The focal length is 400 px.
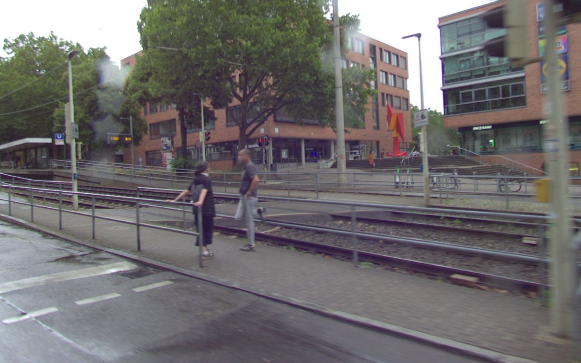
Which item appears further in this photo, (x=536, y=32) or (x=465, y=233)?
(x=465, y=233)

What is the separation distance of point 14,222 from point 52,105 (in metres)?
45.1

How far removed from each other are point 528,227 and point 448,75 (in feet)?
117

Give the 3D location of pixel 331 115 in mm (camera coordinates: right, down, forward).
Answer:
(3041, -4757, 29805)

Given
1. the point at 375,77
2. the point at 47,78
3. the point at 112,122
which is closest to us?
the point at 375,77

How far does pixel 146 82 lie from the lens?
31753 mm

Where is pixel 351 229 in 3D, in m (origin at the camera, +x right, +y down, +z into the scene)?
(1.56, 1.19, 10.61)

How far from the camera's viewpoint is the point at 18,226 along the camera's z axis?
1027cm

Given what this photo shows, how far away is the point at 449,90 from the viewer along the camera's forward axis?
137 feet

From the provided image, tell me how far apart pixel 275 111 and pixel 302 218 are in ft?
59.0

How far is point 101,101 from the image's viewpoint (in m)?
39.8

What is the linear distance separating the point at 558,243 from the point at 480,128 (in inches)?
1457

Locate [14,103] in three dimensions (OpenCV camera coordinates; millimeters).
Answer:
(-33544, -9196, 46042)

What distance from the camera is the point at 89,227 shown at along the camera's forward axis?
1005cm

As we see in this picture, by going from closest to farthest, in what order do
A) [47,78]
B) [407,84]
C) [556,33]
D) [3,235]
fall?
1. [556,33]
2. [3,235]
3. [47,78]
4. [407,84]

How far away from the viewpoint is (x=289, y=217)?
11.7 meters

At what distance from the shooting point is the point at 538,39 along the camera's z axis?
135 inches

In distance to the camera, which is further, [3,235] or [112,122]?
[112,122]

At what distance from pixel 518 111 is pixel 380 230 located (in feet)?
112

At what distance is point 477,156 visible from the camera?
42.2 metres

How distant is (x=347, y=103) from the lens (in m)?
27.5

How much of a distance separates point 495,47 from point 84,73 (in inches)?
1848
